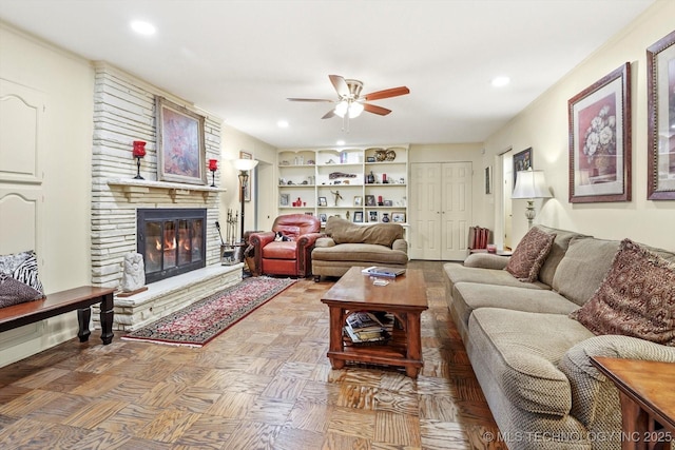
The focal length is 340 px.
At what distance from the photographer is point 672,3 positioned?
6.29 feet

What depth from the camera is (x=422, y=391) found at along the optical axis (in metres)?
1.95

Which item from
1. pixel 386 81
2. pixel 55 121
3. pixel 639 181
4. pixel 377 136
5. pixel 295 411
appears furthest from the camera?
pixel 377 136

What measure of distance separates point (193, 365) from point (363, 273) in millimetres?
1512

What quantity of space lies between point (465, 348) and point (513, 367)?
3.74 ft

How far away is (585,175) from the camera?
2789 mm

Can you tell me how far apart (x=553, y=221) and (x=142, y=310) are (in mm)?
3973

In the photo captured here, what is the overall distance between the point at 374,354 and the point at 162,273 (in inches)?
100

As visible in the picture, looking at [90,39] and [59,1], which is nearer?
[59,1]

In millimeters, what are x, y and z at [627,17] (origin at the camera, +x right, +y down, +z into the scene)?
(1857, -1333, 2186)

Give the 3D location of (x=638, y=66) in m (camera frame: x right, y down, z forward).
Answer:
(1.94, -1.02, 2.20)

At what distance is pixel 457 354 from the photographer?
2436 mm

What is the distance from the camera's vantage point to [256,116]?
182 inches

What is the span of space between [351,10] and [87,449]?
2678 millimetres

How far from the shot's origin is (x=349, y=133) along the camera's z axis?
569 cm

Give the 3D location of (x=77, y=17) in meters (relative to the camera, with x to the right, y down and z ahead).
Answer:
(-1.69, -1.35, 2.21)

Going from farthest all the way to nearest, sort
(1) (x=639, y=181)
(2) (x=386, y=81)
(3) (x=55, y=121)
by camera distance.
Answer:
(2) (x=386, y=81)
(3) (x=55, y=121)
(1) (x=639, y=181)

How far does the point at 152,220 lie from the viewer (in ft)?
11.4

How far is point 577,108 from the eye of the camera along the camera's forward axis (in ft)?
9.54

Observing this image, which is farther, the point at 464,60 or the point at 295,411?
the point at 464,60

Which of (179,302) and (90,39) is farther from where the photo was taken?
(179,302)

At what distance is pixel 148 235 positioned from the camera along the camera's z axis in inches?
136

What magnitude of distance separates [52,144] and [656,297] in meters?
3.80
